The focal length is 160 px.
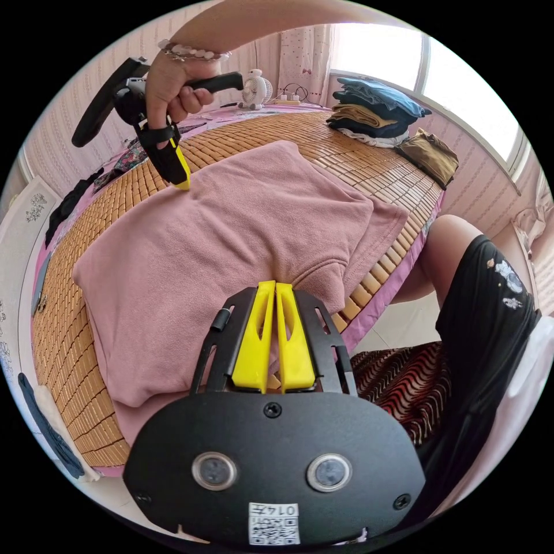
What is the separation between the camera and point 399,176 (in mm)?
330

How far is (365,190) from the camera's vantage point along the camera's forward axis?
0.28 m

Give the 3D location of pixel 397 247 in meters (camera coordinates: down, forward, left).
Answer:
(-0.057, 0.223, -0.195)

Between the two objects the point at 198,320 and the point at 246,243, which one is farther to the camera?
the point at 246,243

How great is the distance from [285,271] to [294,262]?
0.01m

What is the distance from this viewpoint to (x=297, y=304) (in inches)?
3.97

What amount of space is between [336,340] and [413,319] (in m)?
1.23

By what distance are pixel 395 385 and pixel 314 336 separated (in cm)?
34.9

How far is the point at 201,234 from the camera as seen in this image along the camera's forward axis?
0.605 ft

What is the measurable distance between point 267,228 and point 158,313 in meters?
0.16

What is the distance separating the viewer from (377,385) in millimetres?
306

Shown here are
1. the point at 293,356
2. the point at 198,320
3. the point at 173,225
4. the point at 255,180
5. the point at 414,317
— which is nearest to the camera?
the point at 293,356

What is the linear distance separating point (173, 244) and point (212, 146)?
45.8 centimetres

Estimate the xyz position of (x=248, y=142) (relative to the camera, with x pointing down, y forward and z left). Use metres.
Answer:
(-0.439, 0.393, 0.099)

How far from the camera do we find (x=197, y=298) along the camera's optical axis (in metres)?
0.16

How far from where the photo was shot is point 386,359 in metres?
0.37

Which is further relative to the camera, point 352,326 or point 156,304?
point 352,326

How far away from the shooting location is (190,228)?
0.606ft

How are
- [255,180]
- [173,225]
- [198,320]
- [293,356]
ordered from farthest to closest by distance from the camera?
1. [255,180]
2. [173,225]
3. [198,320]
4. [293,356]

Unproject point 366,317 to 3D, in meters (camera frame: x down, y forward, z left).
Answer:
(0.050, 0.203, -0.120)

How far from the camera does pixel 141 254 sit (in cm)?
16.6

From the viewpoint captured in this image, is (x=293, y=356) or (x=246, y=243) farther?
(x=246, y=243)

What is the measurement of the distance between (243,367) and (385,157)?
67.6 cm
